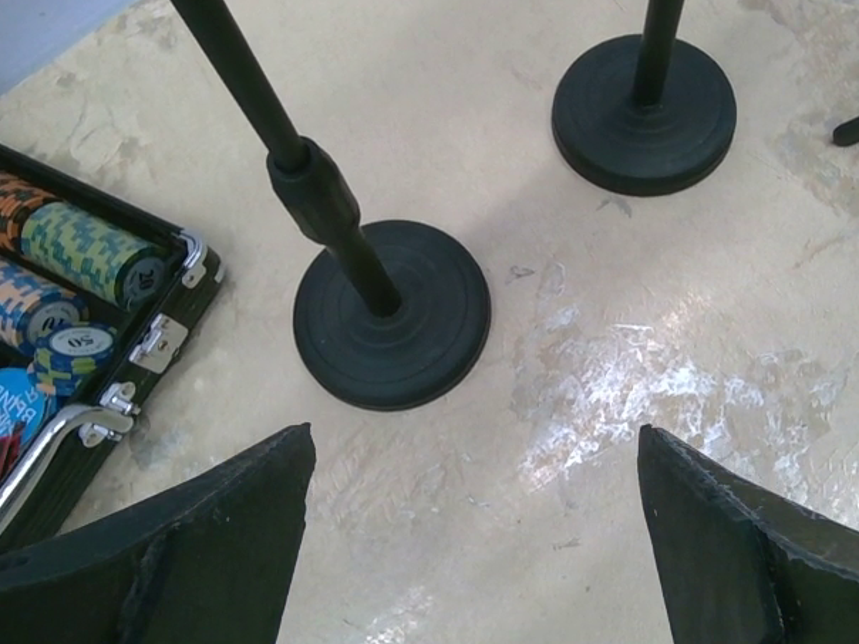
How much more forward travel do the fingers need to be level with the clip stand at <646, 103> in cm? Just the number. 25.8
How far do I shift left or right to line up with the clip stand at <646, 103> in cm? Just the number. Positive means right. +9.0
